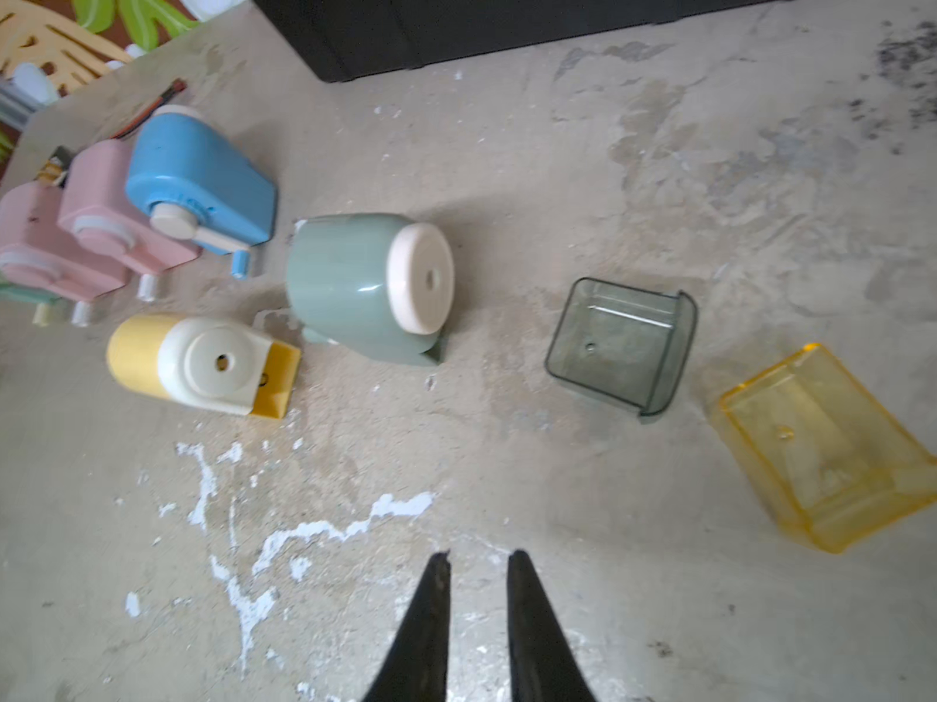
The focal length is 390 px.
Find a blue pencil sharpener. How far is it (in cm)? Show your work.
Position in the image: (205, 198)
Edge pixels: (173, 237), (230, 144)
Span in pixels = sqrt((230 - 173)**2 + (237 - 144)**2) = 109 px
Actual span ~ 7.6 cm
Depth = focal length * actual span / span in pixels = 390 * 7.6 / 109 = 27.2 cm
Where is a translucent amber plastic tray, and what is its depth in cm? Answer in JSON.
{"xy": [837, 469], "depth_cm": 16.4}
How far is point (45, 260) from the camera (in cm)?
32.6
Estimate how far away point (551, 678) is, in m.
0.06
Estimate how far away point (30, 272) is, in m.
0.32
